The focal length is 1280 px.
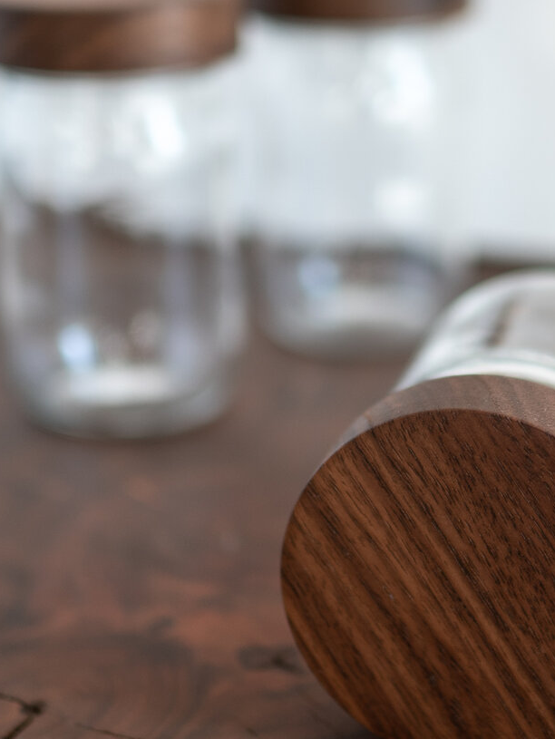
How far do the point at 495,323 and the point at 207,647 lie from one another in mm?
169

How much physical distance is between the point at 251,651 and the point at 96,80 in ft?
0.90

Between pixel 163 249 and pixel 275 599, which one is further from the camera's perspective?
pixel 163 249

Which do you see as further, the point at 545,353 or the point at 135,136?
the point at 135,136

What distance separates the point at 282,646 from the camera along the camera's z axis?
1.61 ft

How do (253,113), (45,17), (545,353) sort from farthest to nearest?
(253,113)
(45,17)
(545,353)

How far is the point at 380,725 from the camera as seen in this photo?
0.41m

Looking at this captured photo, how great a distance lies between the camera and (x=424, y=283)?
2.68ft

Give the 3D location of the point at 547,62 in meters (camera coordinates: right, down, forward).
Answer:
(0.18, -0.21, 0.85)

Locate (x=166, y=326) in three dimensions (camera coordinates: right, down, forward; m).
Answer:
(-0.06, -0.02, 0.74)

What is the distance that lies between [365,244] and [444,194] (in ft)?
0.20

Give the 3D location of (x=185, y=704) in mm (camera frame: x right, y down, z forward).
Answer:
(-33, 120, 456)

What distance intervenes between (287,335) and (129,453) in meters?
0.17

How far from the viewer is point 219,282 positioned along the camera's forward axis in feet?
2.40

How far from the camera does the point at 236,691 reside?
1.52 feet

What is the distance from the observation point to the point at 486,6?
2.81 feet

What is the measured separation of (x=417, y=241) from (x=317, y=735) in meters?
0.46

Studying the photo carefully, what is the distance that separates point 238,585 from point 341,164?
386mm

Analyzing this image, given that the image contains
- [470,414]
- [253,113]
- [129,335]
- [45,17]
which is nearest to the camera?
[470,414]

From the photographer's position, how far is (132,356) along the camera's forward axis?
0.72m

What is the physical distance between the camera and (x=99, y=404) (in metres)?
0.68

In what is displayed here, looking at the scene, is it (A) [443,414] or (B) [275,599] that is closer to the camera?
(A) [443,414]

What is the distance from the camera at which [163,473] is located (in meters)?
0.63
